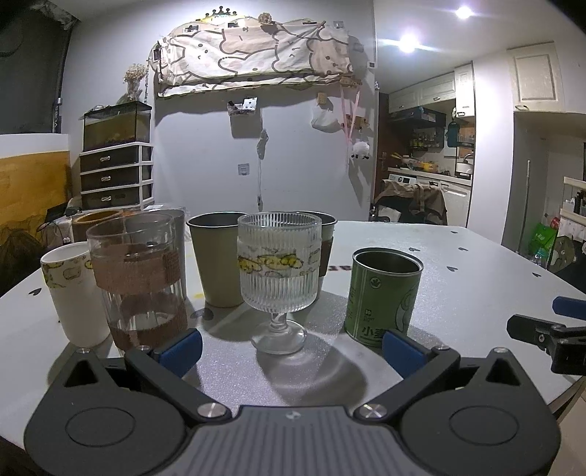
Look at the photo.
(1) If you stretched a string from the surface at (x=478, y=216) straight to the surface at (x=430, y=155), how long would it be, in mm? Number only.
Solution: 1594
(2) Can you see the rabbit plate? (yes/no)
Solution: No
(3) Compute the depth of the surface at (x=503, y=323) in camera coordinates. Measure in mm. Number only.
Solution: 291
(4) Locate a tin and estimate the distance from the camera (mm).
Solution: (x=383, y=293), 246 millimeters
